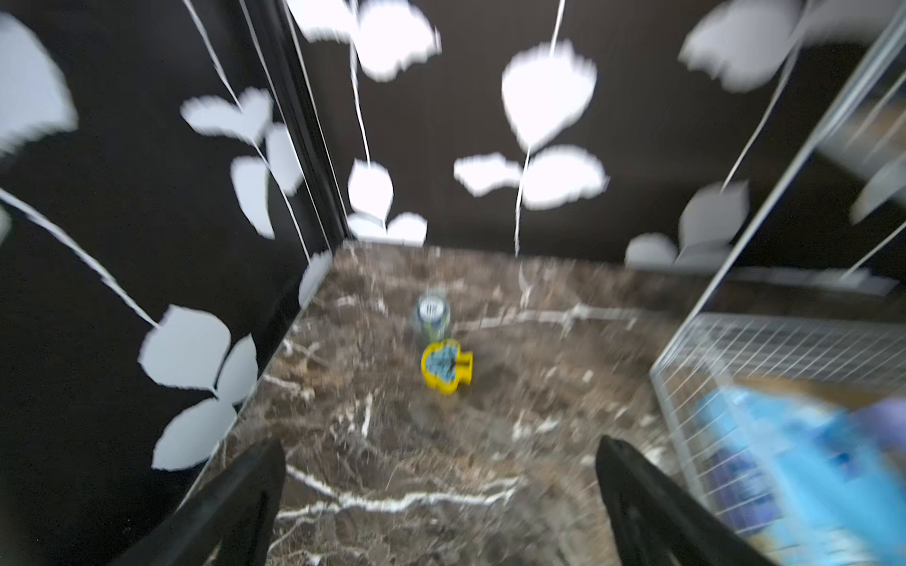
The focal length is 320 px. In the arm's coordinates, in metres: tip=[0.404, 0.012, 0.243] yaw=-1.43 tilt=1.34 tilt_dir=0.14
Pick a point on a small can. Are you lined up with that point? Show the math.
Small can: pixel (435, 314)
Going straight down, the gripper lands: below the picture
Gap right in the picture ≈ -0.009 m
Gap up in the picture ≈ 0.196 m
Picture right, in the arm's axes = (cos(yaw), sin(yaw)) = (cos(-1.43), sin(-1.43)) = (0.140, -0.990)
Picture up, in the arm's axes = (-sin(yaw), cos(yaw)) = (0.990, 0.140)
Move = gap right × picture right + gap up × picture up = -0.009 × (0.140, -0.990) + 0.196 × (0.990, 0.140) = (0.193, 0.036) m
Target = tip + move = (0.404, 0.012) + (0.193, 0.036) = (0.597, 0.048) m
Length of the move = √(0.193² + 0.036²) = 0.196 m
Lined up (within 0.02 m)? 0.196 ≥ 0.02, so no
